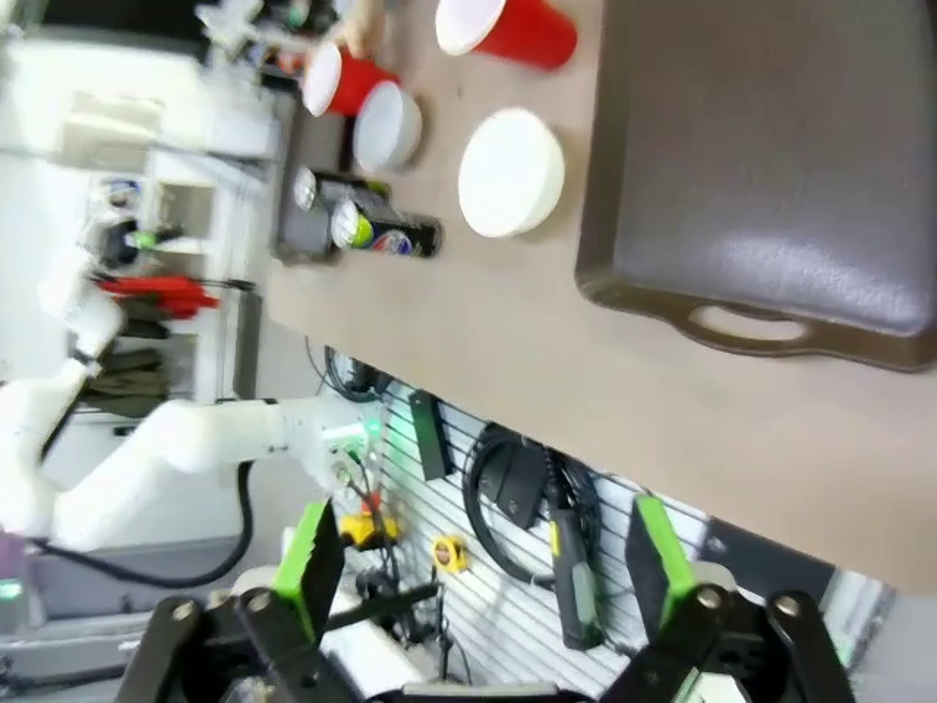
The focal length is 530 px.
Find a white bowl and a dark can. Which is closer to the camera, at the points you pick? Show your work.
White bowl: at (388, 128), depth ≈ 59.6 cm
Dark can: at (375, 227), depth ≈ 53.4 cm
Compare the depths: 53.4 < 59.6
Closer to the camera: dark can
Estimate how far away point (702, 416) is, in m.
0.36
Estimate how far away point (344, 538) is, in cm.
92.4
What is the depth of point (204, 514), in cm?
411.5
